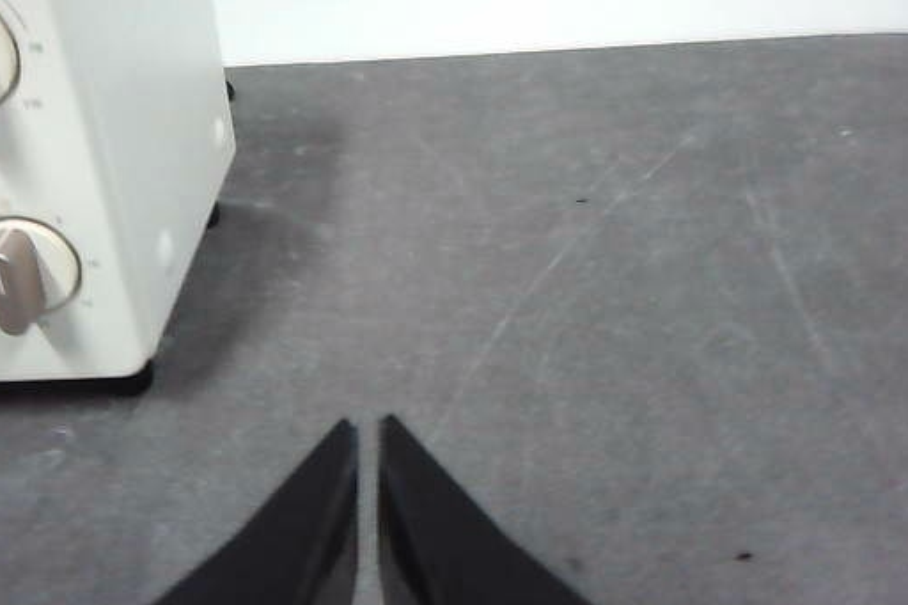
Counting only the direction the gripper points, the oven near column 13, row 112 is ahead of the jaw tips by 14.3 cm.
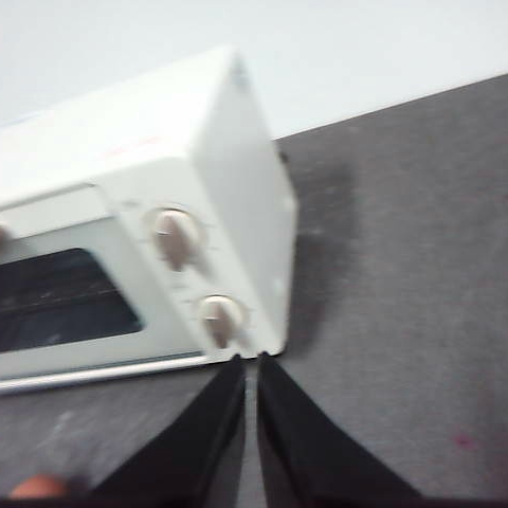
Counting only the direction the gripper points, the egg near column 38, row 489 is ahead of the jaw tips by 14.6 cm.
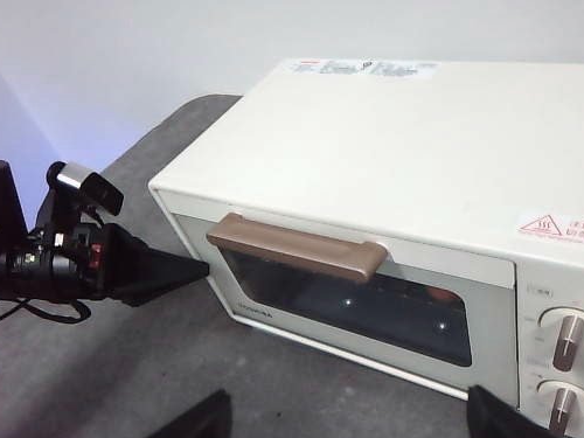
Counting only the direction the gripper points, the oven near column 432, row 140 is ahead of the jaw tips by 27.5 cm.
